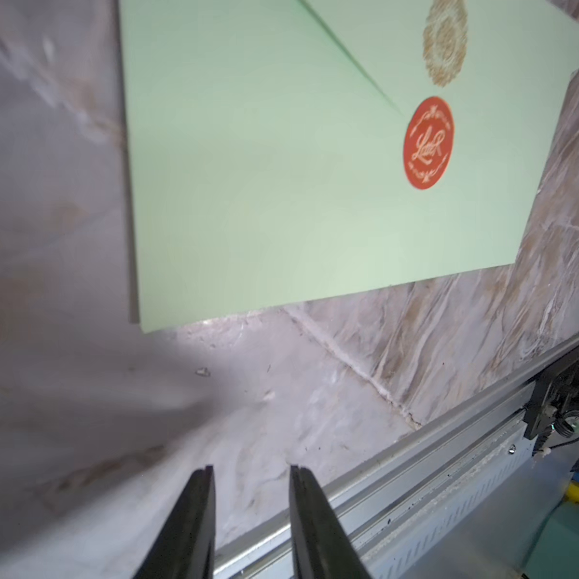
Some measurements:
Would turning the camera left reduce the error in centring the red seal at <427, 142>?
No.

If the photo is revealed on screen with a downward wipe, which of the gold seal at <445, 42> or the light green envelope shows up first?
The gold seal.

Rotate the picture so its right edge becomes the top. Is the red seal at <427, 142> now below or above the light green envelope?
Above.

If your gaze crosses the photo side to side and lands on the light green envelope earlier than the gold seal at <445, 42>, which edge is it heading toward, left or right?
Right.

If you convert top-origin pixel y to y-up coordinates using y' = height - y, which has the smaller y', the light green envelope or the gold seal at <445, 42>?
The light green envelope.

